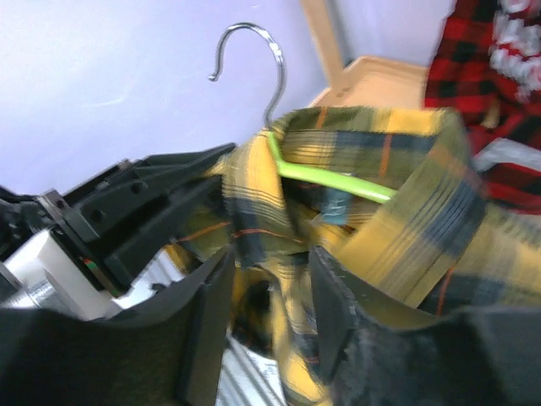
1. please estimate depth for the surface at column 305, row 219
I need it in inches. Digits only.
9.1
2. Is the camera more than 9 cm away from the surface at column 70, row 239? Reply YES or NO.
YES
